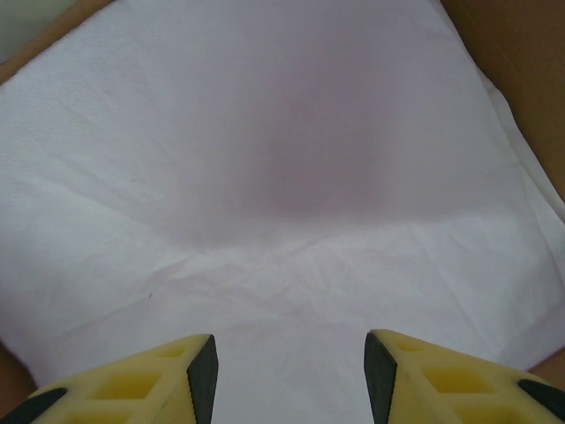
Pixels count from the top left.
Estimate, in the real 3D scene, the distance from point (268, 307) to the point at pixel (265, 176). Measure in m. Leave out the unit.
0.049

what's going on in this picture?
a gripper with yellow and black fingers is held over a crinkled white sheet with brown surfaces around its edges.

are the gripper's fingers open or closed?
they're open, with a clear gap between them.

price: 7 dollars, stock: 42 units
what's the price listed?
7 dollars

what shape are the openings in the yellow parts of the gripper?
roughly triangular

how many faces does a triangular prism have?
a triangular prism has five faces.

